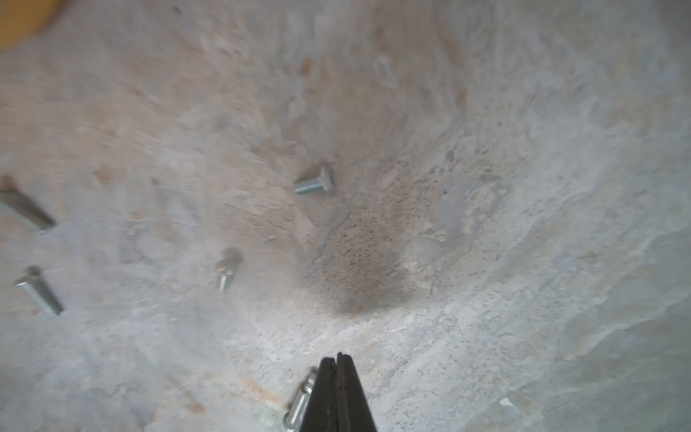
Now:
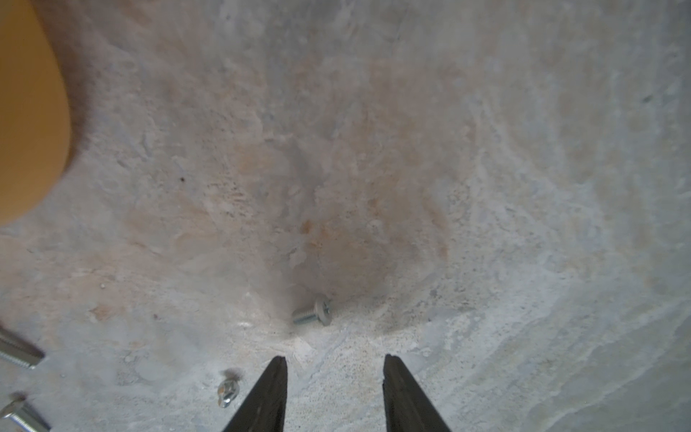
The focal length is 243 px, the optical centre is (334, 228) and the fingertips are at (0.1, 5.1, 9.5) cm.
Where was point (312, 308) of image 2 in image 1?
[317, 176]
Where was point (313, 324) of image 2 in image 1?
[314, 194]
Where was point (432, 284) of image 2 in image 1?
[448, 144]
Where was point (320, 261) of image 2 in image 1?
[321, 111]
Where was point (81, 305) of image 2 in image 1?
[86, 167]
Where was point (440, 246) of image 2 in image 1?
[458, 91]
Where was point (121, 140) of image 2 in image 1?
out of view
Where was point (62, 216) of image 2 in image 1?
[64, 59]
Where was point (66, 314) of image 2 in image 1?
[72, 177]
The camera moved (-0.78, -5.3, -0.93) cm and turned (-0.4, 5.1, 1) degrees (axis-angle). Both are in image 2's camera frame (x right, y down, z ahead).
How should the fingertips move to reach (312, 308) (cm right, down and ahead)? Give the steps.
Match in image 1: (317, 176)
Lens distortion: small
Corrected for the turn = (317, 176) rotated by (0.4, -5.1, -1) degrees = (294, 174)
Disparity in y = 174 - 308 = -134 px
Pixels from centre = 174 - 228 = -54 px
Depth = (focal length * move down - pixels from centre * move ahead) / disparity = (243 * (-5.3) - (-54) * (-0.93)) / (-134) = (-1287.9 - 50.22) / (-134) = -1338.12 / (-134) = 10.0 cm
Right of the camera ≈ -0.9 cm
Down from the camera ≈ 3.1 cm
From the fingertips = (right, down, depth) - fingertips = (-0.9, 3.1, 10.0) - (0.1, 5.1, 9.5) = (-1.0, -2.0, 0.5) cm
Would the fingertips close on that exact spot? maybe
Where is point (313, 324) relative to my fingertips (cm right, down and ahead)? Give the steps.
Match in image 1: (314, 194)
Lens distortion: small
Corrected for the turn = (314, 194) rotated by (0.4, -5.1, -1) degrees = (291, 192)
Disparity in y = 192 - 324 = -132 px
Pixels from centre = 192 - 228 = -36 px
Depth = (focal length * move down - pixels from centre * move ahead) / disparity = (243 * (-5.3) - (-36) * (-0.93)) / (-132) = (-1287.9 - 33.48) / (-132) = -1321.38 / (-132) = 10.0 cm
Right of the camera ≈ -0.9 cm
Down from the camera ≈ 3.7 cm
From the fingertips = (right, down, depth) - fingertips = (-0.9, 3.7, 10.0) - (0.1, 5.1, 9.5) = (-1.0, -1.4, 0.5) cm
Would the fingertips close on that exact spot? maybe
